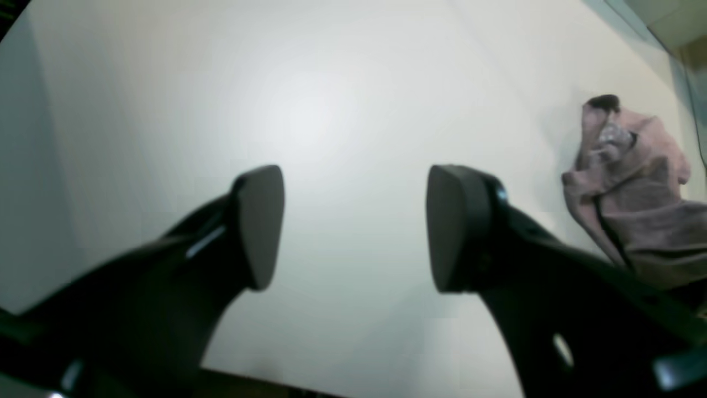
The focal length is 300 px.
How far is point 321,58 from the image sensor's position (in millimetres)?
288

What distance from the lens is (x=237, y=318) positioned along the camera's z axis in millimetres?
224

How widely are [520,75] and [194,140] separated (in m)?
0.381

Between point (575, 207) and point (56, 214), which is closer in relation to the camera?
point (56, 214)

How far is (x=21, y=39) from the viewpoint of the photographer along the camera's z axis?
8.18 inches

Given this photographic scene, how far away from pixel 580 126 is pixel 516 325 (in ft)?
1.416

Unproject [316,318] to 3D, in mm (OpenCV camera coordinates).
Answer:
(-35, 94, 244)

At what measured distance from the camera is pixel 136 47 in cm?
23.4

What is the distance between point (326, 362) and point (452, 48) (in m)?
0.353

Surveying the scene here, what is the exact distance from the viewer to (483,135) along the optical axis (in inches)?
13.28

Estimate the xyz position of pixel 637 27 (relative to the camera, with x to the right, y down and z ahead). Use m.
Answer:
(0.485, -0.305, 0.512)

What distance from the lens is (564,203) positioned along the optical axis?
36.0 centimetres

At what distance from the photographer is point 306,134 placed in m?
0.268

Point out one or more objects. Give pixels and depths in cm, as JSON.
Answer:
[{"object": "shirt", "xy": [635, 194], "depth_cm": 35.4}]

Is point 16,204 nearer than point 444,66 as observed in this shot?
Yes

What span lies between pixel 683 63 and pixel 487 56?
0.490 metres

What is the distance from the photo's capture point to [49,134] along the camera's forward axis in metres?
0.203

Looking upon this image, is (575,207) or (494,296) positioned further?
(575,207)
